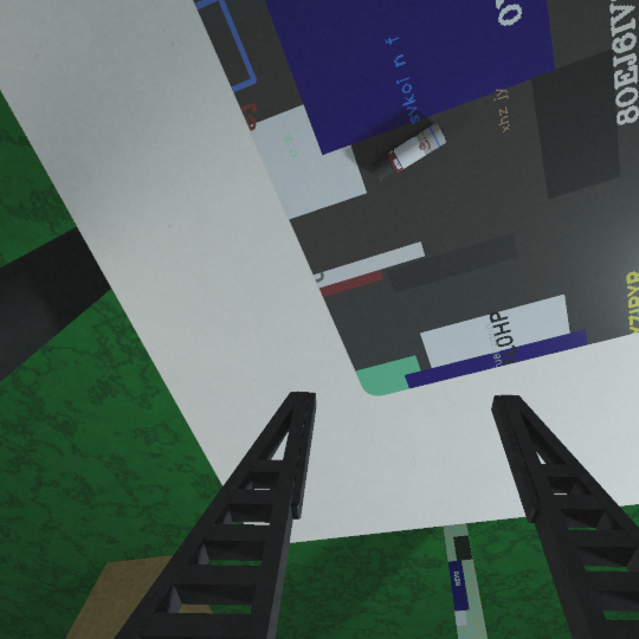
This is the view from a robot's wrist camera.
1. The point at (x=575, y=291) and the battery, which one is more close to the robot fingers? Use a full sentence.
Of the point at (x=575, y=291) and the battery, the manipulator's fingertips sit nearer to the battery.
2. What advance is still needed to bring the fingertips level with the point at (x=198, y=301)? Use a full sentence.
Along the gripper's pointing direction, the point at (x=198, y=301) lies ahead of the fingertips by 24.1 cm.
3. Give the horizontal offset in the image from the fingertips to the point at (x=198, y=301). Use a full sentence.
Laterally, the point at (x=198, y=301) lies away from the gripper tips by 15.1 cm to the left.
